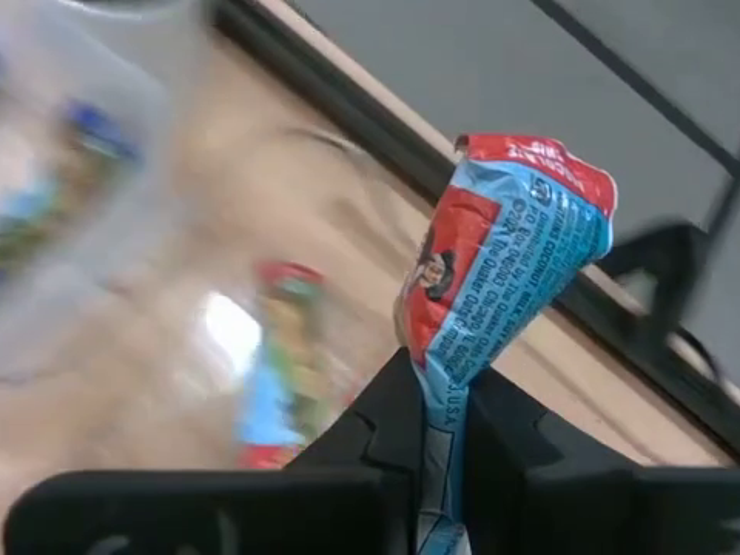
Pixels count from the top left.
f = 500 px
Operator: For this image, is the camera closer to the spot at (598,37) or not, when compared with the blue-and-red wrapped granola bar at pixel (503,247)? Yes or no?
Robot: No.
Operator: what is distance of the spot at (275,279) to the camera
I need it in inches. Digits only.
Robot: 9.3
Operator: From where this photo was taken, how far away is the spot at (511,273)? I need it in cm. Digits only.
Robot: 8.4
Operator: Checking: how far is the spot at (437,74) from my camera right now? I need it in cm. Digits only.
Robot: 127.2
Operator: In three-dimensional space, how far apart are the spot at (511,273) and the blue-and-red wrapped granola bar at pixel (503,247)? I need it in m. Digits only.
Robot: 0.005
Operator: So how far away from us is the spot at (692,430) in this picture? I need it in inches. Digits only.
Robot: 11.9
